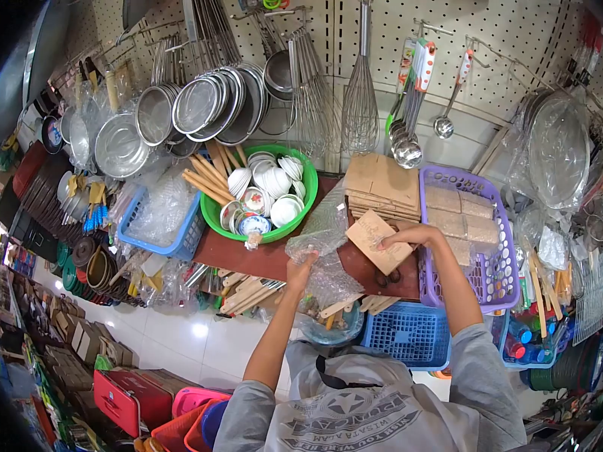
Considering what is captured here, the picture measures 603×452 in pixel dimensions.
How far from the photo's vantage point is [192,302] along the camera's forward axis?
1038 mm

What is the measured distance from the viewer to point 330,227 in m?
0.614

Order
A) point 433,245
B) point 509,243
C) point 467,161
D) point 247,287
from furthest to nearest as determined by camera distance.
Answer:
point 247,287 > point 467,161 > point 509,243 > point 433,245

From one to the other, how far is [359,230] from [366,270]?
0.196 m

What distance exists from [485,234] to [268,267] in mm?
676

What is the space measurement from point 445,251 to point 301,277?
0.321 metres

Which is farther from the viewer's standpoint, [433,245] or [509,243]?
[509,243]

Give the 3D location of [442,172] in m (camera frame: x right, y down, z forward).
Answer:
(0.475, -0.186, 0.668)

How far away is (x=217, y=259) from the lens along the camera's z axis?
0.712 m

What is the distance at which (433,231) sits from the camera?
1.345ft

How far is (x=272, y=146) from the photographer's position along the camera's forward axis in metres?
0.779

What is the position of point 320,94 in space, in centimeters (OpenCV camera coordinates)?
(4.3, -33.5, 51.9)

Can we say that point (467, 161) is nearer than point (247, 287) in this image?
Yes

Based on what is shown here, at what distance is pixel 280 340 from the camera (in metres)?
0.429

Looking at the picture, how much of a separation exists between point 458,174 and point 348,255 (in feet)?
1.583

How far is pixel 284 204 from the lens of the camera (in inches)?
24.70

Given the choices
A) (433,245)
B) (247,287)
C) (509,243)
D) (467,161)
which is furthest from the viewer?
(247,287)

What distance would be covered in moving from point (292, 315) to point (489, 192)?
757 mm

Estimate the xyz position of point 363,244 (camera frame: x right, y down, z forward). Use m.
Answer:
(0.133, 0.040, 0.487)

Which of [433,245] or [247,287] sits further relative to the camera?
[247,287]

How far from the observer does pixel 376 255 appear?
46.9cm

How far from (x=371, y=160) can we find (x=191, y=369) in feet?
5.351

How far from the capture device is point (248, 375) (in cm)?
37.4
